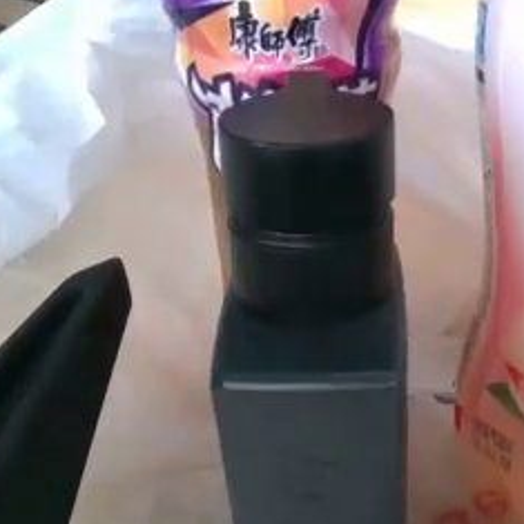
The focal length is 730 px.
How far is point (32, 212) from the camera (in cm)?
18.2
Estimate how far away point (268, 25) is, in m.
0.154
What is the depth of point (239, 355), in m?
0.116
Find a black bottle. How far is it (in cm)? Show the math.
Pixel: (308, 355)
Edges: (217, 338), (404, 338)
Size in pixels = 404 - 217 = 187 px
Real size ≈ 3.1 cm
Depth = focal length * real size / size in pixels = 730 * 3.1 / 187 = 12.1 cm
